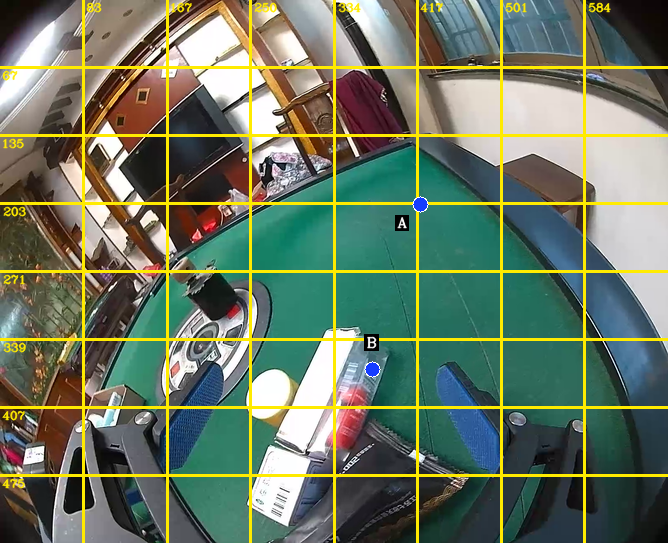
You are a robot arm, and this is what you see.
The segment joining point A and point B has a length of 0.243 meters.
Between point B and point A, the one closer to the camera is point B.
